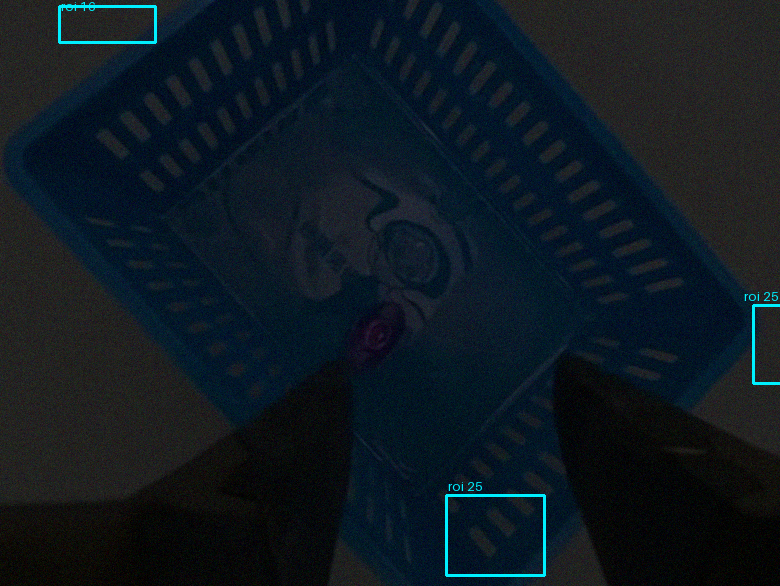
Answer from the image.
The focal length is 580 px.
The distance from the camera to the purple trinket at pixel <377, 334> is 188 millimeters.
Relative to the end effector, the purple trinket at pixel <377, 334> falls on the left.
